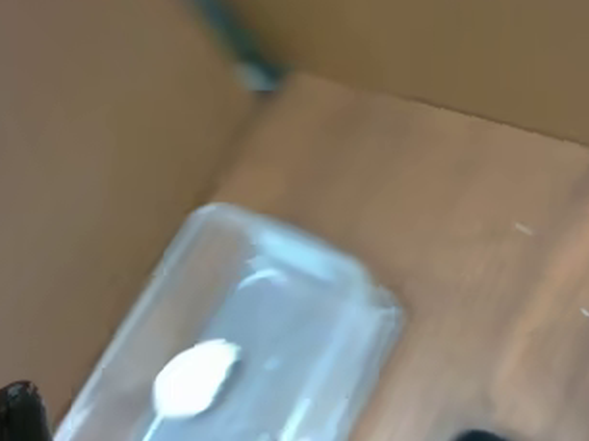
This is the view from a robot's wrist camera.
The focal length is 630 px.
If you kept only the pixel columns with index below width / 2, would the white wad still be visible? Yes.
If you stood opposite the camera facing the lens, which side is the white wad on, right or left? Right.
